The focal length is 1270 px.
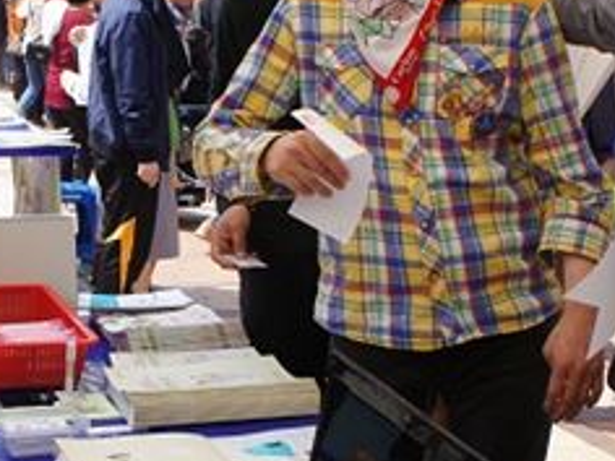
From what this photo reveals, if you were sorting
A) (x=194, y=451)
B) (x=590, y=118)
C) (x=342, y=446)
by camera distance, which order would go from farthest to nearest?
(x=590, y=118), (x=194, y=451), (x=342, y=446)

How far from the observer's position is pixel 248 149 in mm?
1968

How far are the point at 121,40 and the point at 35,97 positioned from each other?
562 centimetres

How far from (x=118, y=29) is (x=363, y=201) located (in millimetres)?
4201

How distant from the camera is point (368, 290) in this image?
2026mm

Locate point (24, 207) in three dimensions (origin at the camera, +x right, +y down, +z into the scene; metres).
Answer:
(-1.61, -0.13, 7.13)

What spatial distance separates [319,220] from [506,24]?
44cm

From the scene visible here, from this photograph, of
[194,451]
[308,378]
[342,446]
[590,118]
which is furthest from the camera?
[590,118]

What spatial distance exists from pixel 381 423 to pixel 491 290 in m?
0.58

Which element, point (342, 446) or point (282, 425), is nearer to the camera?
point (342, 446)

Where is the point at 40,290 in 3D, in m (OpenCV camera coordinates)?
(-0.57, 0.13, 2.67)

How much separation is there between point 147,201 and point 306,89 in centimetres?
408

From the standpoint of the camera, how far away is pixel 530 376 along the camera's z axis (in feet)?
6.84

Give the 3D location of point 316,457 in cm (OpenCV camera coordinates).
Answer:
(1, 28, 161)

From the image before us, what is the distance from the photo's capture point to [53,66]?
335 inches

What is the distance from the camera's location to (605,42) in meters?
2.25

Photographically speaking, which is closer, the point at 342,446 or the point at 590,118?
the point at 342,446

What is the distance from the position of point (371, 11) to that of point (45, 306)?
1033 mm

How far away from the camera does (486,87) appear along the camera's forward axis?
1.98m

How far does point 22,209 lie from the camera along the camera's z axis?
23.6ft

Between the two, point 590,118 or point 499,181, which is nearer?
point 499,181

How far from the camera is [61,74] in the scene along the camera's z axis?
8253 millimetres

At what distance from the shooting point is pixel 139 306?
2912mm
